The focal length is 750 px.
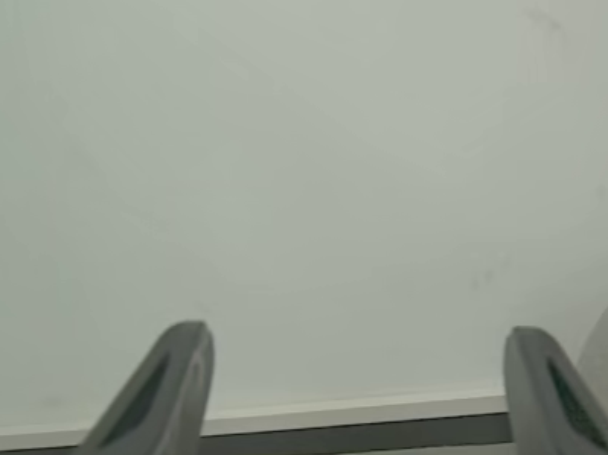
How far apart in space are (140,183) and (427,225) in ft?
0.892

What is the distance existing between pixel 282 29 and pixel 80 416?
491 mm

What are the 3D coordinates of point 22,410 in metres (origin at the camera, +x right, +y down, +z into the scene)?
(-0.322, 0.209, 0.858)

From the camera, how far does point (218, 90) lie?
0.674m

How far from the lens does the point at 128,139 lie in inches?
27.77

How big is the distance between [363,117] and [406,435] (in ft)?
1.175

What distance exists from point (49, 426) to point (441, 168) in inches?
21.19

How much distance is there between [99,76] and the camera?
2.246 feet

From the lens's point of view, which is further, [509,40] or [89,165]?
[89,165]

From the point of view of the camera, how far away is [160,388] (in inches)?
3.73

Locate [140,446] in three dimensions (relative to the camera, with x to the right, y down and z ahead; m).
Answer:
(-0.019, 0.025, 0.086)

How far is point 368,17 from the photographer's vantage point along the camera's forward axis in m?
0.630

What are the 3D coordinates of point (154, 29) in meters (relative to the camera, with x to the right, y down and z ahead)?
(-0.126, -0.166, 0.661)

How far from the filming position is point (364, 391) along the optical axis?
2.587ft

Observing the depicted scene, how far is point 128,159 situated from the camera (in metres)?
0.713

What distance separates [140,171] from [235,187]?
0.292 feet

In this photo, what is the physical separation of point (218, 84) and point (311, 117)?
0.279ft

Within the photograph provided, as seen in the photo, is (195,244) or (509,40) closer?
(509,40)

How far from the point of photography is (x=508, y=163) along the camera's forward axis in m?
0.662

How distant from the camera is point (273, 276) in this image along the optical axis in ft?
2.440
